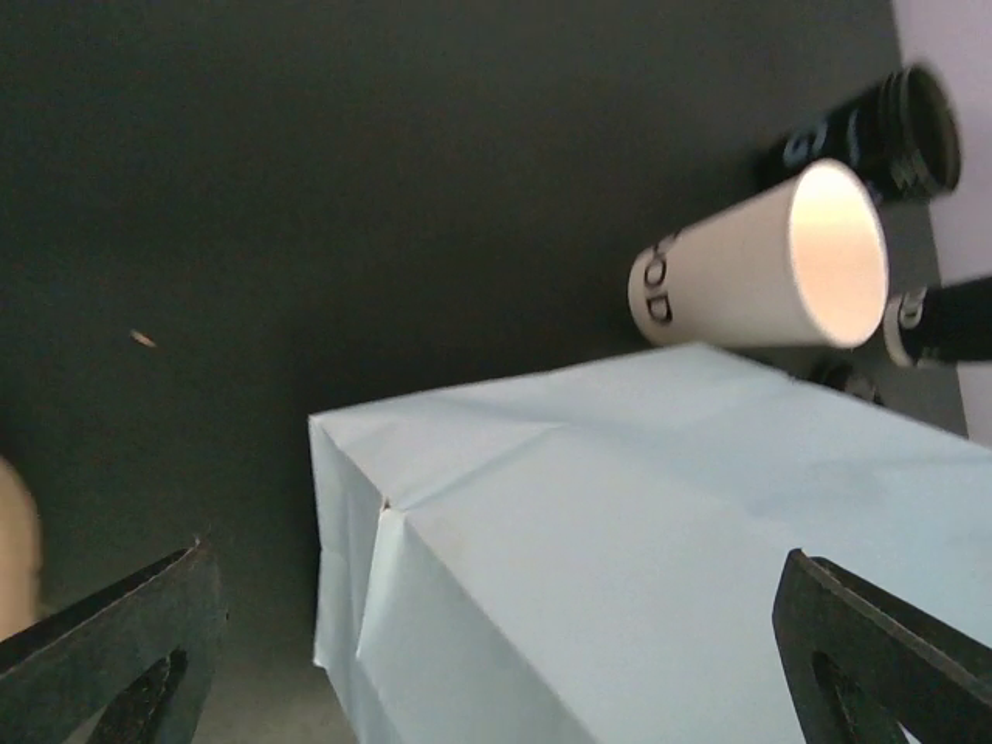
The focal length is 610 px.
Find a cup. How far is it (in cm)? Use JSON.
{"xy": [786, 270], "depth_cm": 26.7}
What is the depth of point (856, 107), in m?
0.388
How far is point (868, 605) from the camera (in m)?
0.073
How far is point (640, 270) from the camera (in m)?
0.354
